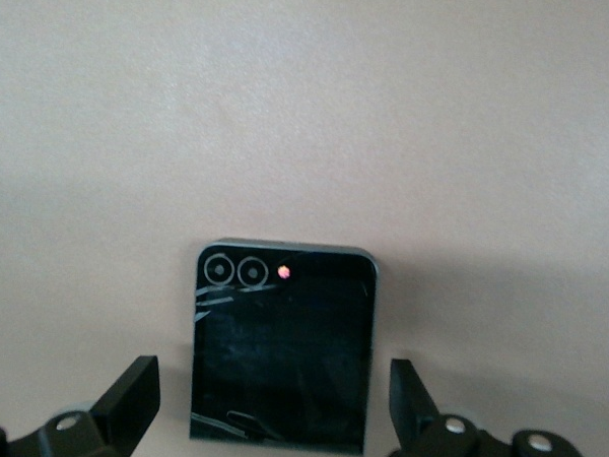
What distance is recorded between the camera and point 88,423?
106 mm

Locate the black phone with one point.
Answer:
[280, 345]

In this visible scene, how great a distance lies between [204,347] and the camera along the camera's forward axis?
0.16 m

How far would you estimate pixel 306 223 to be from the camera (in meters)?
0.17

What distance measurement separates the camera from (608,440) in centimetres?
16.4

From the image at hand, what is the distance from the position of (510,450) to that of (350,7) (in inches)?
6.33

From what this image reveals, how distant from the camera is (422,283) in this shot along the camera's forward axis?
6.46 inches

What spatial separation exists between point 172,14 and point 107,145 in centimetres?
6.2

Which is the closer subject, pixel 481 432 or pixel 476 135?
pixel 481 432

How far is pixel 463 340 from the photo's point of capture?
165 millimetres

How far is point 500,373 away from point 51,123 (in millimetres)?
222

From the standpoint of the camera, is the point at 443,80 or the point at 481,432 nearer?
the point at 481,432

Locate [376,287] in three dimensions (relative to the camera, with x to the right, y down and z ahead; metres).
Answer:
(0.029, 0.024, 0.159)

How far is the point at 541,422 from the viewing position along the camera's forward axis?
16.5 centimetres

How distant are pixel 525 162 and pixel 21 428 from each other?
0.25 metres

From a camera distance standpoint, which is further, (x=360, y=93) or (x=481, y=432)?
(x=360, y=93)

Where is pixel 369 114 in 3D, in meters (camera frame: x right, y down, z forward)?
(0.027, -0.047, 0.160)

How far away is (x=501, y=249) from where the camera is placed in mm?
160
